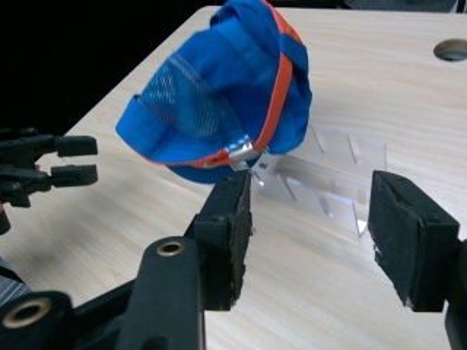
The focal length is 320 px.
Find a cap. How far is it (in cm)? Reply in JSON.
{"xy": [222, 94], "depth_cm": 23.5}
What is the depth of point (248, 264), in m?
0.320
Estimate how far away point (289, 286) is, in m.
0.296
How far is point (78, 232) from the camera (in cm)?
41.5
